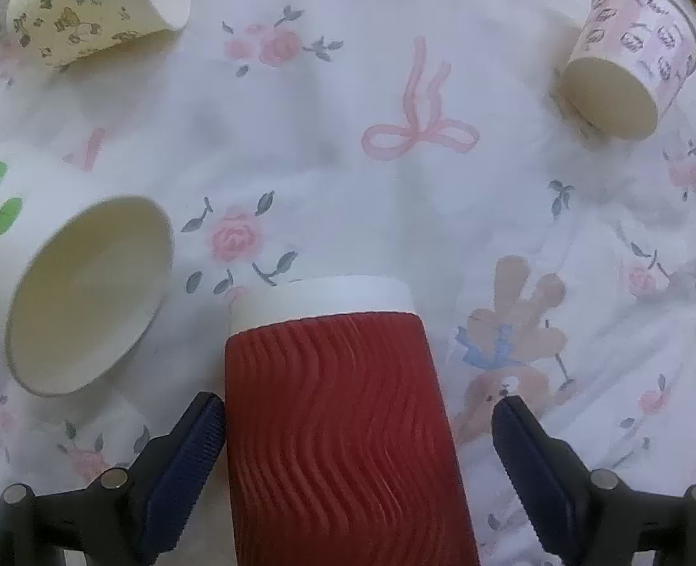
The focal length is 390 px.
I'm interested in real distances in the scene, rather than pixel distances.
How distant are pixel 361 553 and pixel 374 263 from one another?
0.341ft

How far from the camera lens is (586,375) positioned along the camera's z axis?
0.492 ft

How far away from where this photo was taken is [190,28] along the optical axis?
142 mm

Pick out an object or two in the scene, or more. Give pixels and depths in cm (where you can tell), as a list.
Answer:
- green-print cup [65,283]
- pink cartoon cup [633,56]: 11.2 cm
- red ribbed paper cup [348,489]: 8.0 cm

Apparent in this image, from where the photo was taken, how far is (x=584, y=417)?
0.486 ft

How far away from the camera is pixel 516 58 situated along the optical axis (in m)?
0.157

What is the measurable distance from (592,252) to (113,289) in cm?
20.4

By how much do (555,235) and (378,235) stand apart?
8.2 centimetres

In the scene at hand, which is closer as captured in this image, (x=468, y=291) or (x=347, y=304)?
(x=347, y=304)

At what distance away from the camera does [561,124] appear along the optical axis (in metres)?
0.158

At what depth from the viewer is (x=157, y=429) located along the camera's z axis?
13.5 cm

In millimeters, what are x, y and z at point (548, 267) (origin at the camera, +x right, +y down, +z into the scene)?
(88, -7, 154)

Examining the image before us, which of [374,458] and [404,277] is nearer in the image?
[374,458]

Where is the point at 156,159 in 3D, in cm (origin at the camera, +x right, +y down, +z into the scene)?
(-8.0, -5.2, 14.1)

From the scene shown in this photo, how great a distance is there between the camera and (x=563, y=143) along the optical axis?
0.158 m

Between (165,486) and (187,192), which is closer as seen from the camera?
(165,486)

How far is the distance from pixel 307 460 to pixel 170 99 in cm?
15.0

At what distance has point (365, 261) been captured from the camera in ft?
0.492
